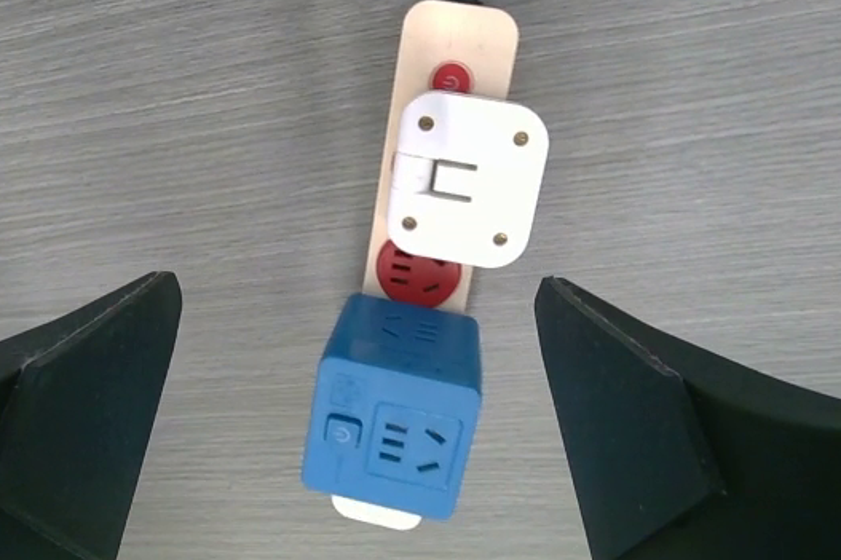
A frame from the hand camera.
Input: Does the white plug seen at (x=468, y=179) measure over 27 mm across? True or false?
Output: True.
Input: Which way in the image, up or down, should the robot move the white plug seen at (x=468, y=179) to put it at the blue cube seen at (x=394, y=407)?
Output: Down.
